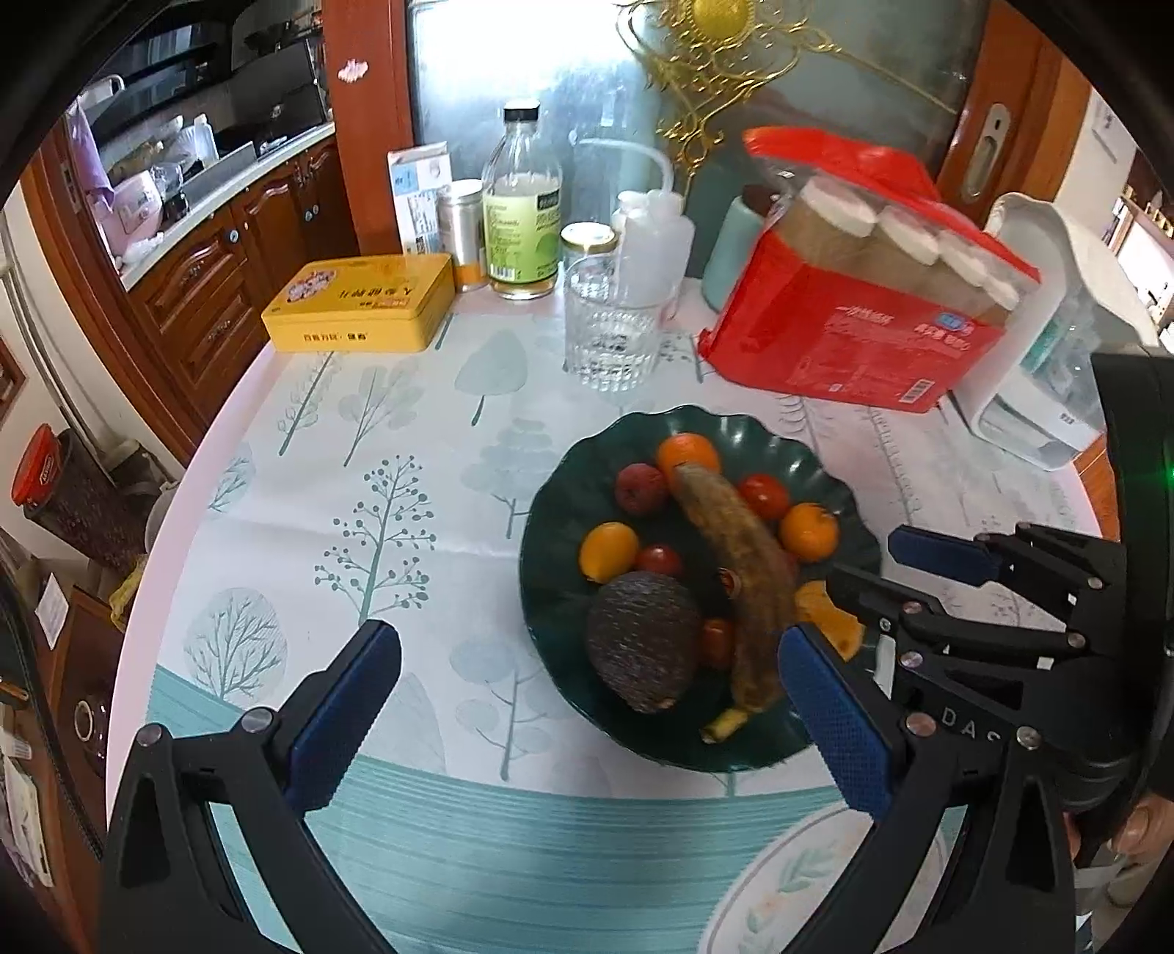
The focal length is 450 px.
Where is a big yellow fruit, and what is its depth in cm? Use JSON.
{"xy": [609, 551], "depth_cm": 25.3}
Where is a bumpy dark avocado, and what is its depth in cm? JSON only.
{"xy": [642, 617], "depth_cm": 20.1}
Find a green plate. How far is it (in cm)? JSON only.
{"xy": [577, 498], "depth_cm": 28.3}
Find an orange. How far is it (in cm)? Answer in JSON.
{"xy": [808, 531], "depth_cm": 26.4}
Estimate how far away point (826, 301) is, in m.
0.267
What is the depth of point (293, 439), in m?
0.315
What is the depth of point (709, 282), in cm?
42.5
